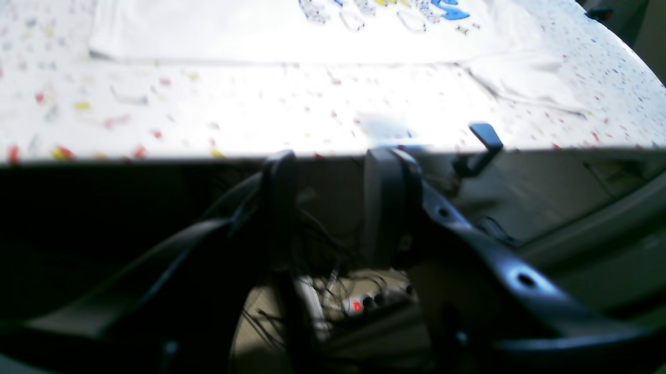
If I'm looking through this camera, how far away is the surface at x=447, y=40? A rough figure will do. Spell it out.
Eighteen inches

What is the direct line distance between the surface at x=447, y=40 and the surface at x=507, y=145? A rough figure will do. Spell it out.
Eight inches

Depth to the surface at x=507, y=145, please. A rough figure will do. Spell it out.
Fourteen inches

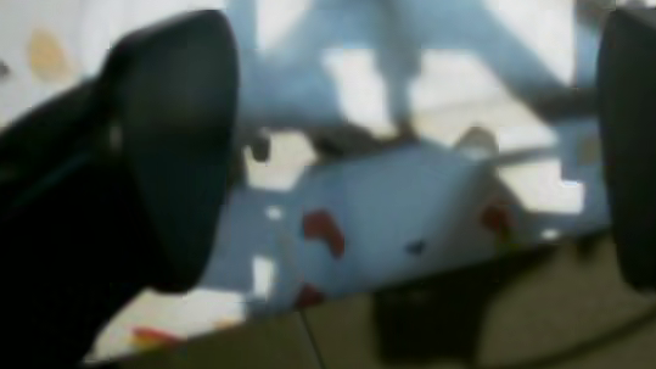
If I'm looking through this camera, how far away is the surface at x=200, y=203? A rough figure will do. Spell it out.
Four inches

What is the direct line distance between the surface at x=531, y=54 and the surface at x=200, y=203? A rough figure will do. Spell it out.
Three inches

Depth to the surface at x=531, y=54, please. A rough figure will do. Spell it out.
Five inches

